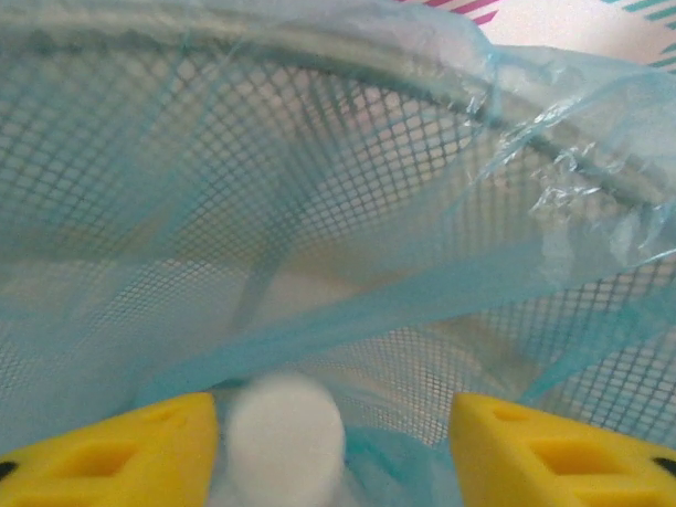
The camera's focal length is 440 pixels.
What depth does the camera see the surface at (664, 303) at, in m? 0.104
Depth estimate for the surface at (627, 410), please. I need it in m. 0.124
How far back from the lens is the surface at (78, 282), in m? 0.125
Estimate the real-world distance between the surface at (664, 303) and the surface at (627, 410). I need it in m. 0.038
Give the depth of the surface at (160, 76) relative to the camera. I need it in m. 0.076
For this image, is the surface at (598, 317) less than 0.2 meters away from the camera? yes
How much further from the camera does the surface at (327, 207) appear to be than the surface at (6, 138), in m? 0.044
